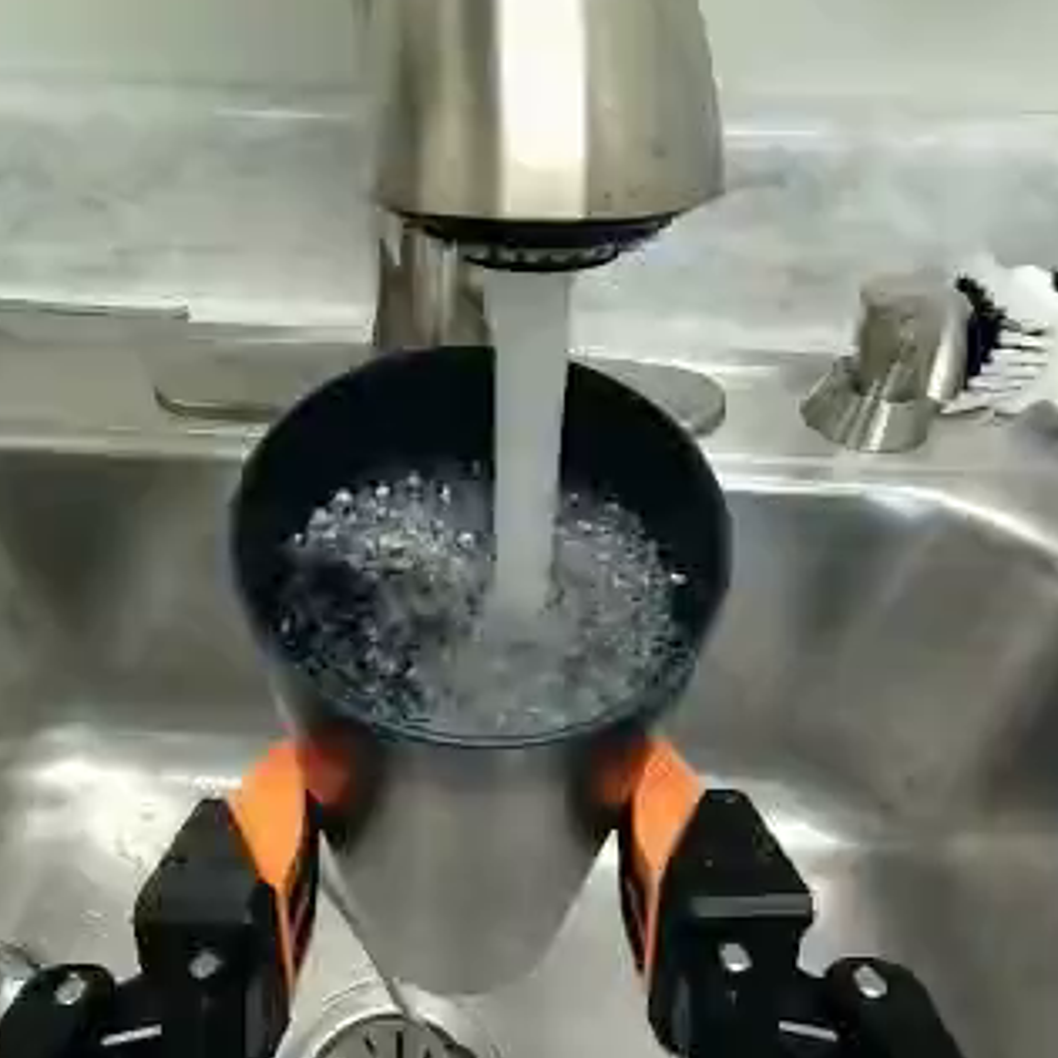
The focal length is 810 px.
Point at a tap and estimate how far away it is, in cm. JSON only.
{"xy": [539, 65], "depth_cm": 10.0}
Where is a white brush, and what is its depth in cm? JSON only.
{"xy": [1039, 361], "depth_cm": 33.5}
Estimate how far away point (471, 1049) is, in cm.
38.9
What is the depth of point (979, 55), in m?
0.345
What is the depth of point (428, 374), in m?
0.125
